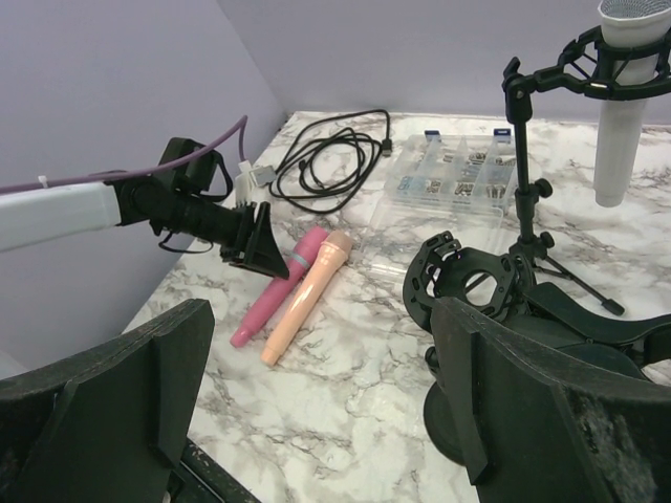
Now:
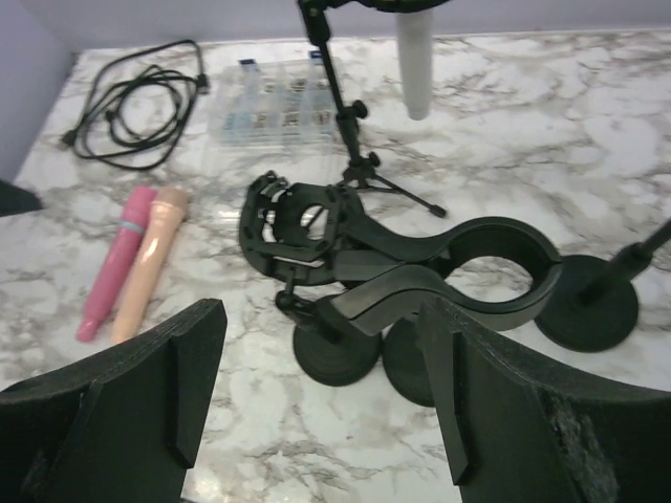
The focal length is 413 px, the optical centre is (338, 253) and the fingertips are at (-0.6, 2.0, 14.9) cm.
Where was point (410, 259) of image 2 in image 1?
[599, 339]
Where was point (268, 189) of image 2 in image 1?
[441, 248]
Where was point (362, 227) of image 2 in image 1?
[547, 297]
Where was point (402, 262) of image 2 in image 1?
[588, 340]
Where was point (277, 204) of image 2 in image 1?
[444, 264]
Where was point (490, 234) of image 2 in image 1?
out of view
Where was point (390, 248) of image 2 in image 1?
[577, 323]
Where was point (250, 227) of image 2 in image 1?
[418, 279]
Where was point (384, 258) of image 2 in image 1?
[568, 332]
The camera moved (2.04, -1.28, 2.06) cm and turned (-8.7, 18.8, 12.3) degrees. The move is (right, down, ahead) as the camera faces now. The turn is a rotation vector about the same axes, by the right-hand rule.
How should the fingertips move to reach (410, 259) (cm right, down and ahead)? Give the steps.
In image 1: (599, 339)
Lens distortion: small, but there's too little parallax to triangulate reliably
Depth ~ 18.4 cm
Right of the camera = (x - centre x) * depth / focal length = (410 - 338) * 18.4 / 413 = 3.2 cm
Down from the camera = (y - centre y) * depth / focal length = (259 - 253) * 18.4 / 413 = 0.3 cm
Offset = (right, down, depth) - fingertips = (3.2, 0.3, 18.4) - (-0.6, 2.0, 14.9) = (3.8, -1.7, 3.5) cm
Between the fingers? no
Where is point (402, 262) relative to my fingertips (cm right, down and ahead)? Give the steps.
In image 1: (588, 340)
Lens distortion: small, but there's too little parallax to triangulate reliably
Depth ~ 18.7 cm
Right of the camera = (x - centre x) * depth / focal length = (402 - 338) * 18.7 / 413 = 2.9 cm
Down from the camera = (y - centre y) * depth / focal length = (262 - 253) * 18.7 / 413 = 0.4 cm
Offset = (right, down, depth) - fingertips = (2.9, 0.4, 18.7) - (-0.6, 2.0, 14.9) = (3.5, -1.6, 3.8) cm
Between the fingers? no
